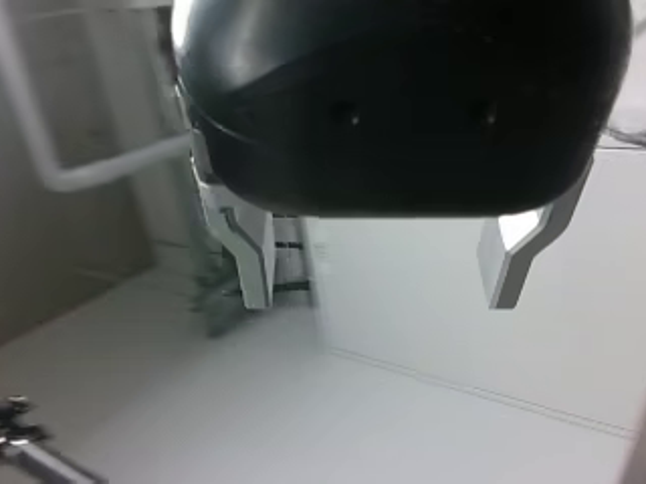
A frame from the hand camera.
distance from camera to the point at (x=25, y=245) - 2.38 m
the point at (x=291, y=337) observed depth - 2.06 m
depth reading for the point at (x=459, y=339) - 1.62 m
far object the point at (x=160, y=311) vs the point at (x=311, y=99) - The point at (x=160, y=311)
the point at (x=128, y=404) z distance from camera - 1.84 m
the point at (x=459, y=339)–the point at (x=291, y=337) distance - 0.65 m
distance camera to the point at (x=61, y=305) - 2.53 m
